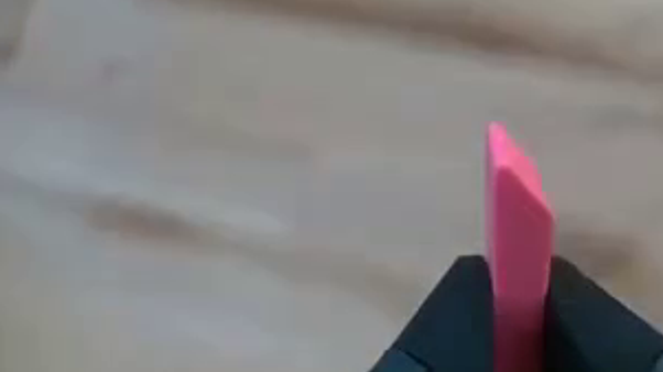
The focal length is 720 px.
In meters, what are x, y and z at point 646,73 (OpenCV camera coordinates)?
(0.113, -0.040, 0.242)

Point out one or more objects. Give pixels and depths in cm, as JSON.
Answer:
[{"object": "slim salmon-pink stick", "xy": [516, 245], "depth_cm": 8.9}]

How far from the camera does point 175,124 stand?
0.316 meters

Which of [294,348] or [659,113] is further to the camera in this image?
[294,348]

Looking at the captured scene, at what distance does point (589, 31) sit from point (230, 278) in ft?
0.554

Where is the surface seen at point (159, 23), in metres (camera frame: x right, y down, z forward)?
(-0.073, -0.071, 0.326)

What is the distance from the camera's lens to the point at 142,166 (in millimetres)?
319

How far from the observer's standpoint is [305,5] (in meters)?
0.300

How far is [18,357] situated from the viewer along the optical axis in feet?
1.076

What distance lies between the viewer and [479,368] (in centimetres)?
7.0

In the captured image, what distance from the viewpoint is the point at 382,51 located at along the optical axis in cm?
28.3

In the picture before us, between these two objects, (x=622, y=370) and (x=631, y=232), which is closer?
(x=622, y=370)

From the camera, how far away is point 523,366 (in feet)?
0.298

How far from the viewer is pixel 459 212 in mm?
262

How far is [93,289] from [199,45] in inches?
4.39

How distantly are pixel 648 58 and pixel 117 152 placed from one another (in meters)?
0.222

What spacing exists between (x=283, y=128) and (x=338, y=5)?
0.181ft

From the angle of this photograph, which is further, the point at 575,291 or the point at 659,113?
the point at 659,113
